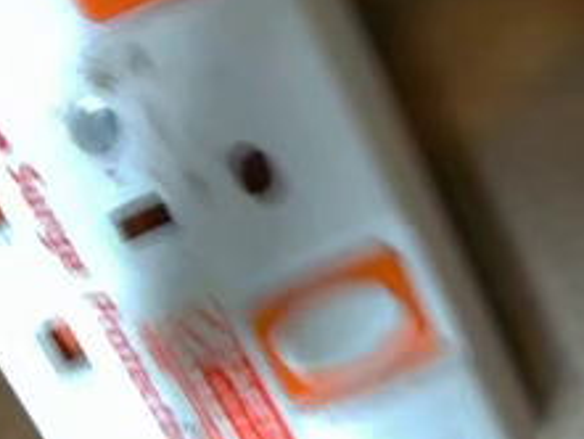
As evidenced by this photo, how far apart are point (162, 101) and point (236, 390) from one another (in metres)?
0.039

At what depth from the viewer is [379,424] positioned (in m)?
0.116

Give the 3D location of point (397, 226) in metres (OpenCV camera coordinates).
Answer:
(0.014, 0.001, 0.113)

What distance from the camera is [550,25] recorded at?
0.115 metres

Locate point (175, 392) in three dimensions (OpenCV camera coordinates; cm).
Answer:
(-1.6, 2.4, 12.4)

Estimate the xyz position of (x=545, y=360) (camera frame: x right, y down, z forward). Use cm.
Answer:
(4.0, 2.2, 13.0)

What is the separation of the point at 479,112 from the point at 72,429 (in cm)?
7.6

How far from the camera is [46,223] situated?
0.403 ft

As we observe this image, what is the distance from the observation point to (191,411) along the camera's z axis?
12.4 cm

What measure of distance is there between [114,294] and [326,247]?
3.1 cm

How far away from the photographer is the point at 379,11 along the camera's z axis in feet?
0.406

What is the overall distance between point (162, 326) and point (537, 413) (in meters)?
0.060

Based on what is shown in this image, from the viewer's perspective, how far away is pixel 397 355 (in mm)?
114

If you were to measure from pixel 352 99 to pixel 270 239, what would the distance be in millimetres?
21

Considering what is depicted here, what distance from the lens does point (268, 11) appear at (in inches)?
4.29

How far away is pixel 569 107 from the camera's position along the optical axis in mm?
118

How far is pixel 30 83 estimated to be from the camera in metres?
0.117

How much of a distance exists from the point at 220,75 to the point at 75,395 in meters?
0.053
